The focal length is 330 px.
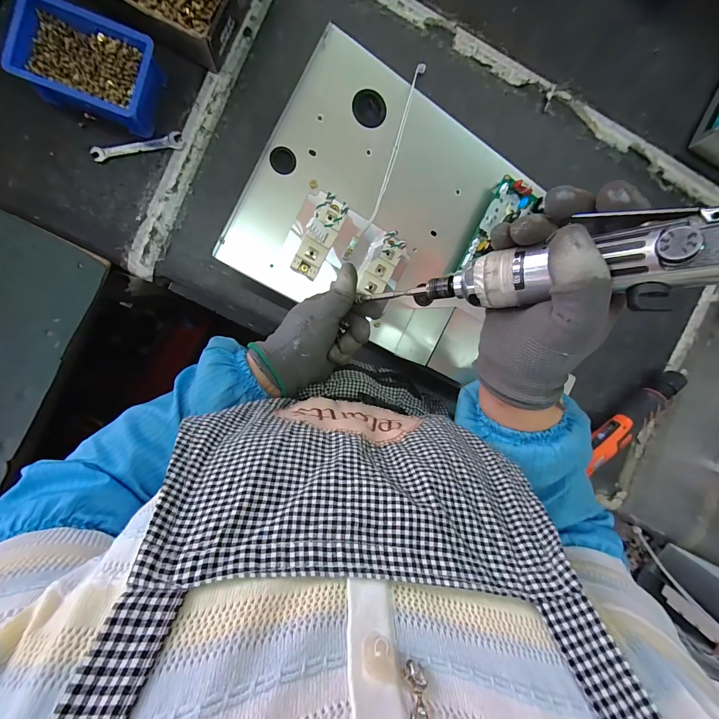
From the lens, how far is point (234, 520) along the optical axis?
0.539ft

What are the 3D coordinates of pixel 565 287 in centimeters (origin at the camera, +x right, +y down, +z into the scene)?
(12.0, -4.2, 19.5)

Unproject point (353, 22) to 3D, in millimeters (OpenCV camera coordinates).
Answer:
(-8, -487, 482)

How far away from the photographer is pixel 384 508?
181 mm

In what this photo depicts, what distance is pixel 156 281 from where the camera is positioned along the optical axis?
484 millimetres

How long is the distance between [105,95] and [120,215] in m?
0.142

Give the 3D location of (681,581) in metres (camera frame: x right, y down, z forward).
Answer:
(0.541, 0.373, 0.561)

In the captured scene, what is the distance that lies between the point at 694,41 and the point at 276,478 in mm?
937

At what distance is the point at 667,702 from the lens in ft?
0.520

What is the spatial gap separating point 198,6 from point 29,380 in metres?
0.551

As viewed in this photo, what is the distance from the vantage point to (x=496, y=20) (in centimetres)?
50.9

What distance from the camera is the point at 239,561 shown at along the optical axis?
15.0 centimetres

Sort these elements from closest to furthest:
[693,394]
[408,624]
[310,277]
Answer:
[408,624]
[310,277]
[693,394]

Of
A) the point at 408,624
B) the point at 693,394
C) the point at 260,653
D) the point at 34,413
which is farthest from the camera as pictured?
the point at 693,394

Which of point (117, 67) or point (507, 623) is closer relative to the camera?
point (507, 623)

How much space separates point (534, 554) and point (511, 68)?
0.661 m

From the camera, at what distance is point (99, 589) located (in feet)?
0.479

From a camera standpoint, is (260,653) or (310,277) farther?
(310,277)

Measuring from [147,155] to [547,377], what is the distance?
22.30 inches

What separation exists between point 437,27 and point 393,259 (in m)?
0.389

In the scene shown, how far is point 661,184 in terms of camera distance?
0.561 meters

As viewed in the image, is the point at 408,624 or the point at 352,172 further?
the point at 352,172

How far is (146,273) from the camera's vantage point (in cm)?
47.7
